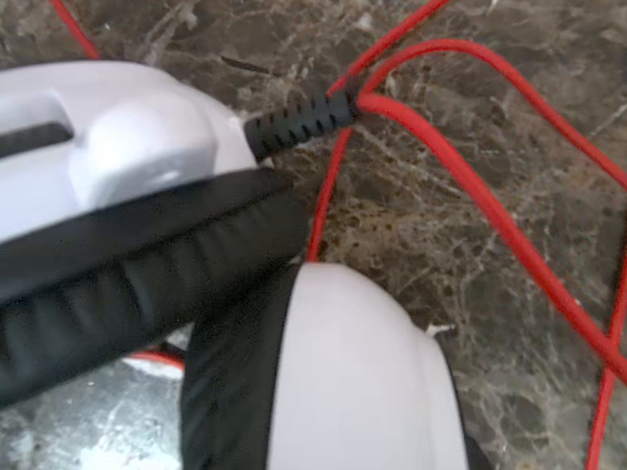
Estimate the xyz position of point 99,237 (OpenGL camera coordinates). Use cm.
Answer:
(-3.4, 0.0, -7.7)

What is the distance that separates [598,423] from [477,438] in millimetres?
39

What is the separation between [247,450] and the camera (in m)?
0.07

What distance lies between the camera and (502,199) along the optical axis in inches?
5.76

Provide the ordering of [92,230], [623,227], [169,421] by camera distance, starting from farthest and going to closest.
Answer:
[169,421], [623,227], [92,230]

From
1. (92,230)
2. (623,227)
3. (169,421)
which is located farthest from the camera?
(169,421)

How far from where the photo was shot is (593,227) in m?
0.14

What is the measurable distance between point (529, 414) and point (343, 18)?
139 mm

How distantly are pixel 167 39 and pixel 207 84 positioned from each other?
2.0cm

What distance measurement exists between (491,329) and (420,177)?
53 millimetres

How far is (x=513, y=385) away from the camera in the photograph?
0.15m

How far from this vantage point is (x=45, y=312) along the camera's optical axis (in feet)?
0.24

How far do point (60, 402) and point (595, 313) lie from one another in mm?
189

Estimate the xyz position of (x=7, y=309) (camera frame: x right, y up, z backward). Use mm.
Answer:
(-43, -10, -72)

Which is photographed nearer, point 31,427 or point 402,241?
point 402,241

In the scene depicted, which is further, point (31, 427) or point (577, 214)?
point (31, 427)

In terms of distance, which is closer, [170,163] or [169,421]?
[170,163]

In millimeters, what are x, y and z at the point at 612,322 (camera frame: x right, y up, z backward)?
(98, -27, -142)

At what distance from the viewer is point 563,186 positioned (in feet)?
0.47

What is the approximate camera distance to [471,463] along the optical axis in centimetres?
7.9

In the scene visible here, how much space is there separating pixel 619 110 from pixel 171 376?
0.17m

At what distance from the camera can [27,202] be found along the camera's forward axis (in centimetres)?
7.6

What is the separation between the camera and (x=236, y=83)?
0.16 metres
